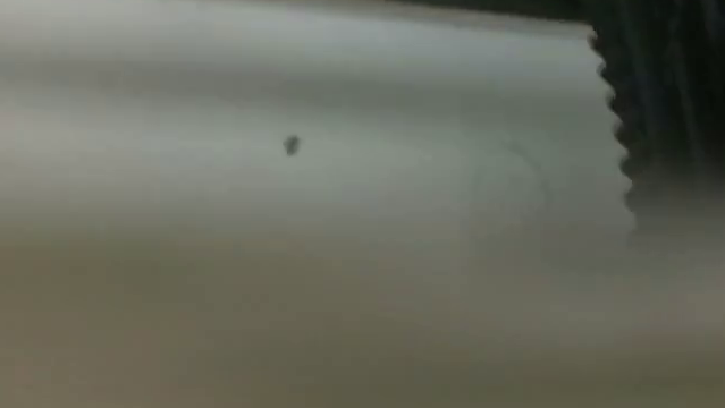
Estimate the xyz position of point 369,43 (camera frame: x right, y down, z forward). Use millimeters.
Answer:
(2, -36, 233)

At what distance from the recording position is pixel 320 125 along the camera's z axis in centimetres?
22.8

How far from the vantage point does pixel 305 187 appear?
0.226m

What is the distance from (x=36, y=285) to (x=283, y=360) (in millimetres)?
50

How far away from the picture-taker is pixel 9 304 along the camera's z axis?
0.209m

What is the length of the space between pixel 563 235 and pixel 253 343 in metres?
0.076

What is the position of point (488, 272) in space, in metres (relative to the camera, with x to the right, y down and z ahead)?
(0.029, 0.016, 0.235)

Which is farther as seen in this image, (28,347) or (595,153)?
(595,153)

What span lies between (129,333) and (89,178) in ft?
0.106

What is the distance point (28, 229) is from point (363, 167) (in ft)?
0.225

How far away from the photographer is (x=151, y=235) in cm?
21.7

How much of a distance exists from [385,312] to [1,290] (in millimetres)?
76

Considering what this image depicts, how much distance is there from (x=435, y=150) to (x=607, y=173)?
0.147 ft

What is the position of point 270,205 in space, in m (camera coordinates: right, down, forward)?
(-0.019, 0.000, 0.224)

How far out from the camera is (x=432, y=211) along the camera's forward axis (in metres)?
0.233

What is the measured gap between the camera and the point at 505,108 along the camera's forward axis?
0.788 feet

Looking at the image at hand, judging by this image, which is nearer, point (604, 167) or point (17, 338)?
point (17, 338)

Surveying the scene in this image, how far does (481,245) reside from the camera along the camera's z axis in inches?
9.27

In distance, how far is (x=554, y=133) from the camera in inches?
9.57

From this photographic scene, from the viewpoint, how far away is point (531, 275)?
238 mm

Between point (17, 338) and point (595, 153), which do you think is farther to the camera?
point (595, 153)
